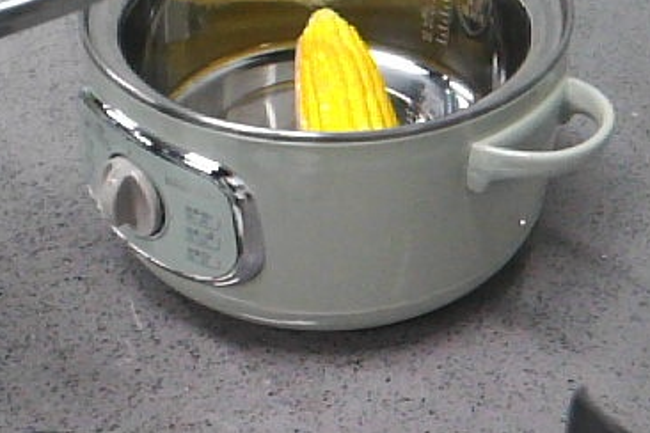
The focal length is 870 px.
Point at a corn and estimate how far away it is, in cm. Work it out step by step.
Location: (338, 84)
Edges: (295, 69), (377, 69)
Span in pixels = 377 - 295 = 82 px
Actual span ≈ 4.5 cm
Depth = focal length × actual span / span in pixels = 870 × 4.5 / 82 = 47.7 cm
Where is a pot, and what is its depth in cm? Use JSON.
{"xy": [276, 224], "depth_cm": 37.1}
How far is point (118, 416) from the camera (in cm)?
41.3
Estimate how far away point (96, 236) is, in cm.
50.3
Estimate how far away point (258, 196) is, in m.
0.36
